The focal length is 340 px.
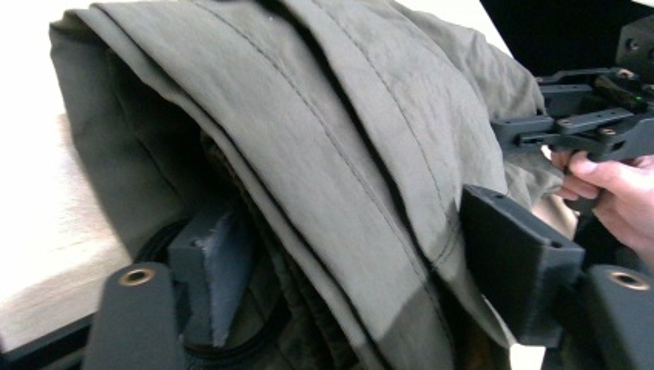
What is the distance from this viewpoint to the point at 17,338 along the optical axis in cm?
7.1

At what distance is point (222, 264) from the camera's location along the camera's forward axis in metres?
0.069

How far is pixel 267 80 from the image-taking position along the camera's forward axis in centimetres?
6.5

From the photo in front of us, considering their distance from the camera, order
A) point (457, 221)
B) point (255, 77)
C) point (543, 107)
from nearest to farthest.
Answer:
point (255, 77)
point (457, 221)
point (543, 107)

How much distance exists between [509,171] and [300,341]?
19.5 cm

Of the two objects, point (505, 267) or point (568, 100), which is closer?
point (505, 267)

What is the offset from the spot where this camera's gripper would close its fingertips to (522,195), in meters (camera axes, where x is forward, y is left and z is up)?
(0.109, -0.121, 0.001)

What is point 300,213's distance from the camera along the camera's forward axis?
64mm

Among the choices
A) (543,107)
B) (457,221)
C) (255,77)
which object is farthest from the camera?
(543,107)

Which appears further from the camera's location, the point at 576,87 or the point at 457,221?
the point at 576,87

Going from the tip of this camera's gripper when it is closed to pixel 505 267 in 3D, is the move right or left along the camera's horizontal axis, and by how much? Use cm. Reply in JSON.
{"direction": "right", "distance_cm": 3.0}

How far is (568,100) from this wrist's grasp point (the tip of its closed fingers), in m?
0.215

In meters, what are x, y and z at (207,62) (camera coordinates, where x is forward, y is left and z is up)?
(0.064, 0.023, 0.023)

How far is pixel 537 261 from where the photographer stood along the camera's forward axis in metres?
0.065

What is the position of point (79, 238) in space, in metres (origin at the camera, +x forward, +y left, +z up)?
(0.084, 0.062, -0.013)

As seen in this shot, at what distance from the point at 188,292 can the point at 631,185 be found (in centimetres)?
30.1

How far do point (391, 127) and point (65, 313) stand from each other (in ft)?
0.285

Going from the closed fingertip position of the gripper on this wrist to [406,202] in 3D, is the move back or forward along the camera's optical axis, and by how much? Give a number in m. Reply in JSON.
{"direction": "back", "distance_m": 0.038}

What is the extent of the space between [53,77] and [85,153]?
32 millimetres

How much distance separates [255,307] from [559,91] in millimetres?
255

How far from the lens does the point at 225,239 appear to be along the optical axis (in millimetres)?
71

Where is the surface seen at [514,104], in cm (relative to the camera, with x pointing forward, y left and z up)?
(21.3, -12.0, 5.2)

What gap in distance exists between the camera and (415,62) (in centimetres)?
9.4

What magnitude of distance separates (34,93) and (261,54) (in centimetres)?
6.9

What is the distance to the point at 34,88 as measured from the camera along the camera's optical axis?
0.293ft

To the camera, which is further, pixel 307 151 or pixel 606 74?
pixel 606 74

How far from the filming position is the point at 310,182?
6.6 cm
